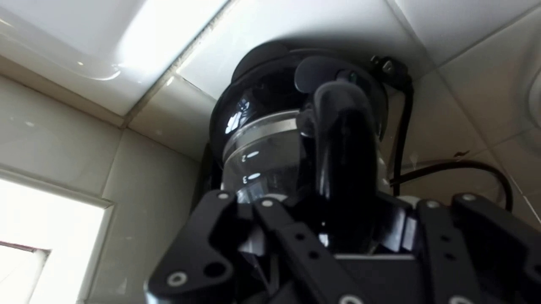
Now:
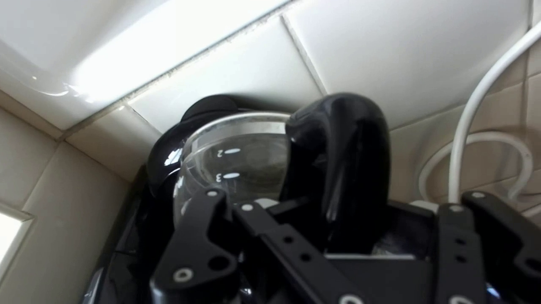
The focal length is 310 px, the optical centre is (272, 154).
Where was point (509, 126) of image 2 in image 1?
out of view
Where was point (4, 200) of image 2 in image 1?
[84, 190]
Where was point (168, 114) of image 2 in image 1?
[218, 76]
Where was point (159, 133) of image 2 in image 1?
[214, 100]
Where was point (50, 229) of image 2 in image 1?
[131, 213]
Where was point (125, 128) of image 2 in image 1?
[179, 101]
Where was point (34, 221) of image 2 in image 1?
[115, 207]
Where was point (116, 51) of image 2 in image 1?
[152, 12]
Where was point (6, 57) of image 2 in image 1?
[54, 48]
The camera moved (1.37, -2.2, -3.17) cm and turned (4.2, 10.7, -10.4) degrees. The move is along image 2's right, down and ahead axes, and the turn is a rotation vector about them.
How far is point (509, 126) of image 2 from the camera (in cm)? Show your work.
Match in image 1: out of view, so can't triangulate
Estimated depth ≈ 30.2 cm
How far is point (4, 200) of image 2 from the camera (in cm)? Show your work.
Match in image 1: (84, 190)
Lens distortion: small
Corrected for the turn = (84, 190) rotated by (-4.2, -10.7, 10.4) degrees = (-15, 174)
Shift in y = 174 - 200 = -26 px
Pixels from centre = 174 - 154 = 20 px
Depth = (focal length × move down - pixels from centre × move ahead) / shift = (310 × (-2.2) - 20 × (-3.17)) / (-26) = (-682 - (-63.4)) / (-26) = -618.6 / (-26) = 23.8 cm
